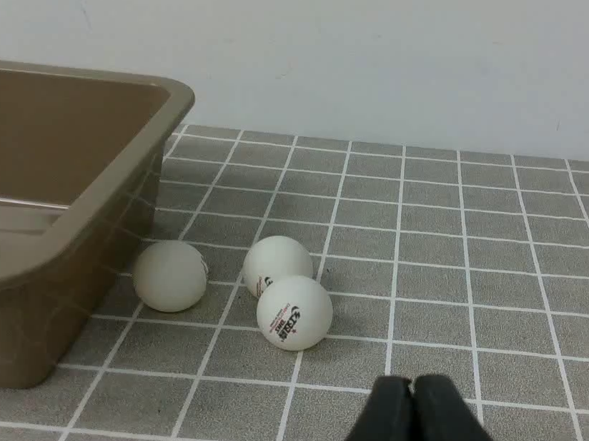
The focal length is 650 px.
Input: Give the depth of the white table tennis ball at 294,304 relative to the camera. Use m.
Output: 0.339 m.
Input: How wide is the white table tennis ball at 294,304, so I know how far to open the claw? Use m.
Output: 0.040 m.
